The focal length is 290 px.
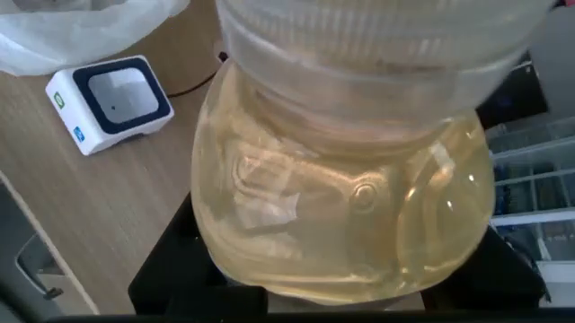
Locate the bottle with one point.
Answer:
(349,179)

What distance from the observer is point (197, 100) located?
50.2 centimetres

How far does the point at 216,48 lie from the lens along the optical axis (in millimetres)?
567
